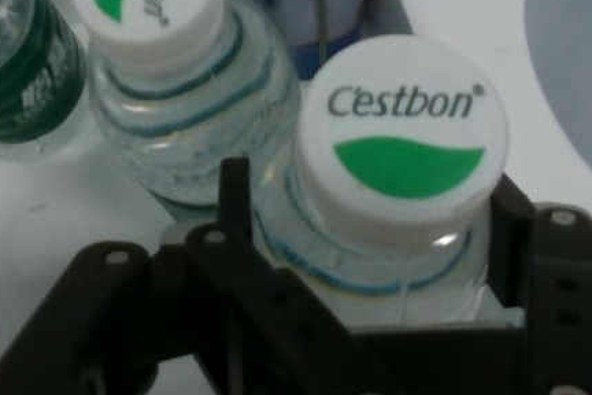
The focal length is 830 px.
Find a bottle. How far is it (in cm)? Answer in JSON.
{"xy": [195, 87], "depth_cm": 20.2}
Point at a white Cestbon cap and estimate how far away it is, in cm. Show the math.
Position in the image: (402, 130)
Opposite edges: (296, 141), (506, 141)
Apparent size = 506 − 296 = 210 px
Real size ≈ 3.5 cm
Depth = focal length × real size ÷ apparent size = 830 × 3.5 ÷ 210 = 13.8 cm
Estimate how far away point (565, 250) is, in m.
0.137
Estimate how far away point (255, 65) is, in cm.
21.4
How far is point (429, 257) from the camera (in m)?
0.155
